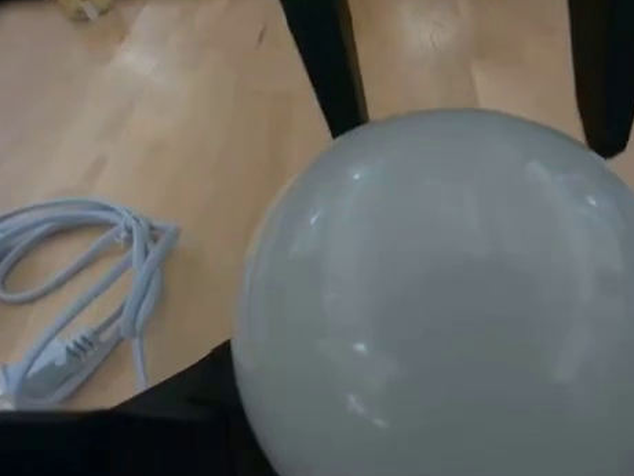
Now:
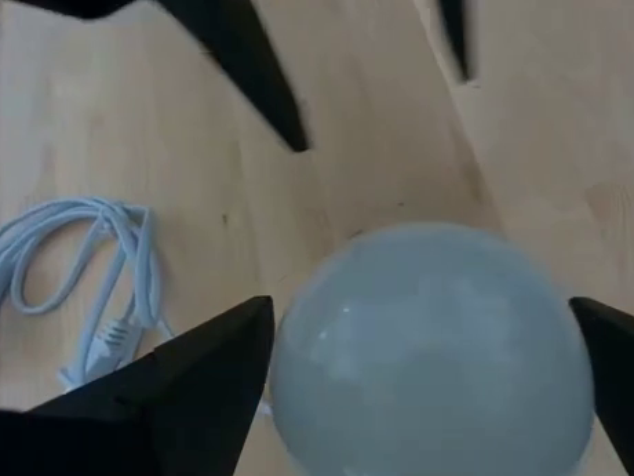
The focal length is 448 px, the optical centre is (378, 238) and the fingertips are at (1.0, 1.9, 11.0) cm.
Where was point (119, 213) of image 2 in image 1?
[142, 225]
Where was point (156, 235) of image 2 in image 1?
[168, 258]
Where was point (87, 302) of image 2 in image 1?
[64, 305]
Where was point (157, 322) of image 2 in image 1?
[136, 339]
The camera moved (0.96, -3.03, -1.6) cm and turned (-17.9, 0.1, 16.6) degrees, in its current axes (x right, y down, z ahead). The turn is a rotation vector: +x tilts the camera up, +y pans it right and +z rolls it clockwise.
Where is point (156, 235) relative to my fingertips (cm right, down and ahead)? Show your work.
Same point in image 1: (168, 258)
Lens distortion: small
Without the rotation = (168, 258) rotated by (17.9, -0.1, -16.6) degrees = (158, 179)
Shift in y = 179 - 235 = -56 px
Pixels from centre = 179 - 238 = -59 px
Depth = (focal length × move down - pixels from centre × move ahead) / shift = (448 × (-3.03) - (-59) × (-1.6)) / (-56) = (-1357.44 - 94.4) / (-56) = -1451.84 / (-56) = 25.9 cm
Right of the camera = (x - centre x) × depth / focal length = (156 - 378) × 25.9 / 448 = -12.8 cm
Down from the camera = (y - centre y) × depth / focal length = (235 - 238) × 25.9 / 448 = -0.2 cm
From the fingertips = (right, down, depth) - fingertips = (-12.8, -0.2, 25.9) - (1.0, 1.9, 11.0) = (-13.8, -2.1, 14.9) cm
If I closed now, would that point be between the fingertips? no
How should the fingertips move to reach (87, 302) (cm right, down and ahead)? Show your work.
Same point in image 1: (64, 305)
Lens distortion: small
Without the rotation = (64, 305) rotated by (17.9, -0.1, -16.6) degrees = (83, 251)
Shift in y = 251 - 302 = -51 px
Pixels from centre = 251 - 238 = 13 px
Depth = (focal length × move down - pixels from centre × move ahead) / shift = (448 × (-3.03) - 13 × (-1.6)) / (-51) = (-1357.44 - (-20.8)) / (-51) = -1336.64 / (-51) = 26.2 cm
Right of the camera ≈ -17.2 cm
Down from the camera ≈ 3.9 cm
From the fingertips = (right, down, depth) - fingertips = (-17.2, 3.9, 26.2) - (1.0, 1.9, 11.0) = (-18.2, 2.0, 15.2) cm
If I closed now, would that point be between the fingertips? no
